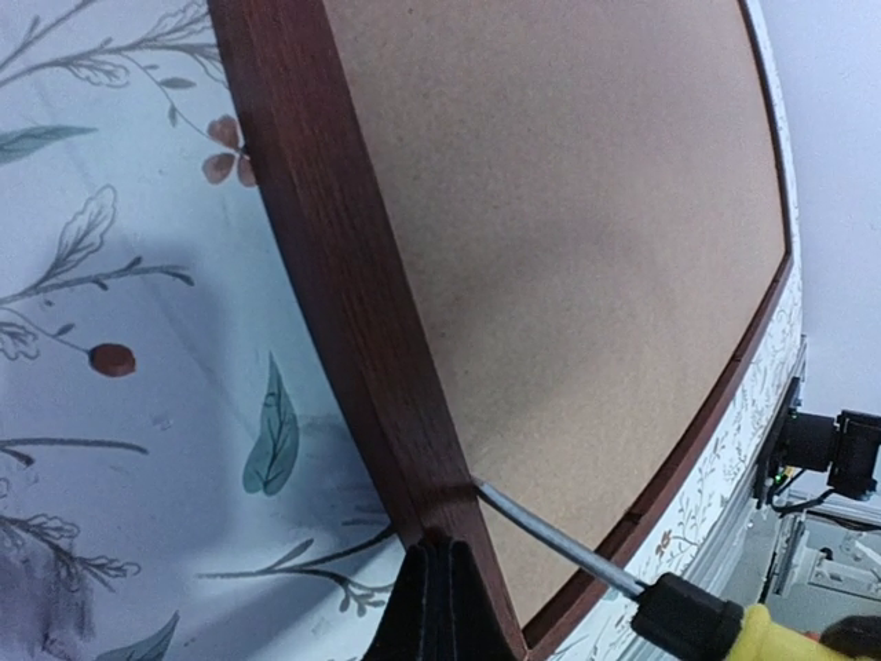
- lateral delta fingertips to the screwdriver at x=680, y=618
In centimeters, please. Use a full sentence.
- To line the gripper up with the screwdriver at x=680, y=618, it needs to move 4.1 centimeters right.
